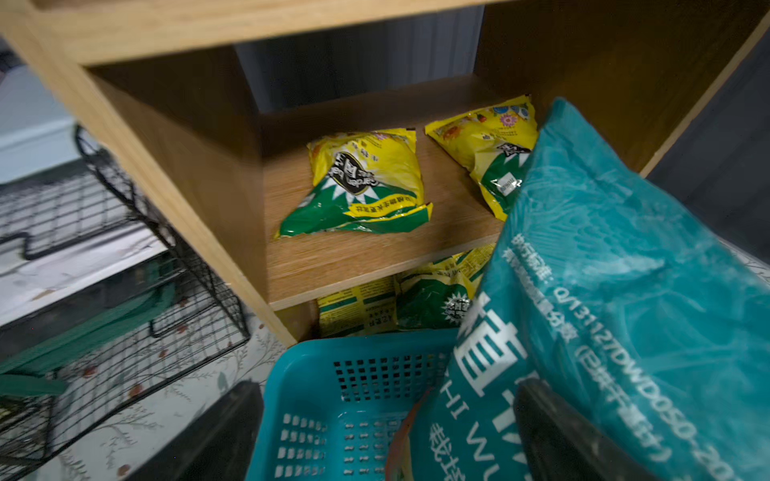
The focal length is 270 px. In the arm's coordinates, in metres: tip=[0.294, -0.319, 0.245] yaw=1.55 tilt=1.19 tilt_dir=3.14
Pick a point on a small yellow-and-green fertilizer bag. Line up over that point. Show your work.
Small yellow-and-green fertilizer bag: at (367, 194)
Spot straight below the gripper: (397, 456)
Gap right in the image ≈ -0.013 m
Gap up in the image ≈ 0.130 m
Image right, in the arm's axes = (cos(yaw), sin(yaw)) = (cos(1.55), sin(1.55)) = (0.021, 1.000)
Image up, in the arm's axes = (-sin(yaw), cos(yaw)) = (-1.000, 0.021)
Move = gap right · image right + gap up · image up = -0.013 · (0.021, 1.000) + 0.130 · (-1.000, 0.021) = (-0.130, -0.010) m
Target = tip + move = (0.294, -0.319) + (-0.130, -0.010) = (0.164, -0.329) m
Distance to move = √((-0.130)² + (-0.010)²) = 0.130 m
Lined up already (within 0.02 m)? 0.130 ≥ 0.02, so no
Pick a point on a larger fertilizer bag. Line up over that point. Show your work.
Larger fertilizer bag: at (619, 308)
Spot straight below the gripper: (397, 456)
Gap right in the image ≈ 0.071 m
Gap up in the image ≈ 0.012 m
Image right, in the arm's axes = (cos(yaw), sin(yaw)) = (cos(1.55), sin(1.55)) = (0.021, 1.000)
Image up, in the arm's axes = (-sin(yaw), cos(yaw)) = (-1.000, 0.021)
Move = gap right · image right + gap up · image up = 0.071 · (0.021, 1.000) + 0.012 · (-1.000, 0.021) = (-0.011, 0.071) m
Target = tip + move = (0.294, -0.319) + (-0.011, 0.071) = (0.283, -0.248) m
Distance to move = √((-0.011)² + 0.071²) = 0.072 m
Lined up already (within 0.02 m)? 0.072 ≥ 0.02, so no
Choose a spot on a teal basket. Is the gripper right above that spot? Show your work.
Teal basket: at (346, 386)
Spot straight below the gripper: (397, 456)
Gap right in the image ≈ -0.049 m
Gap up in the image ≈ 0.051 m
Image right, in the arm's axes = (cos(yaw), sin(yaw)) = (cos(1.55), sin(1.55)) = (0.021, 1.000)
Image up, in the arm's axes = (-sin(yaw), cos(yaw)) = (-1.000, 0.021)
Move = gap right · image right + gap up · image up = -0.049 · (0.021, 1.000) + 0.051 · (-1.000, 0.021) = (-0.052, -0.048) m
Target = tip + move = (0.294, -0.319) + (-0.052, -0.048) = (0.242, -0.367) m
Distance to move = √((-0.052)² + (-0.048)²) = 0.071 m
Lined up (within 0.02 m)? 0.071 ≥ 0.02, so no
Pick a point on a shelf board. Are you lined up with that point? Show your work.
Shelf board: at (317, 264)
Spot straight below the gripper: (397, 456)
Gap right in the image ≈ -0.054 m
Gap up in the image ≈ 0.099 m
Image right, in the arm's axes = (cos(yaw), sin(yaw)) = (cos(1.55), sin(1.55)) = (0.021, 1.000)
Image up, in the arm's axes = (-sin(yaw), cos(yaw)) = (-1.000, 0.021)
Move = gap right · image right + gap up · image up = -0.054 · (0.021, 1.000) + 0.099 · (-1.000, 0.021) = (-0.100, -0.052) m
Target = tip + move = (0.294, -0.319) + (-0.100, -0.052) = (0.194, -0.371) m
Distance to move = √((-0.100)² + (-0.052)²) = 0.113 m
Lined up (within 0.02 m)? 0.113 ≥ 0.02, so no
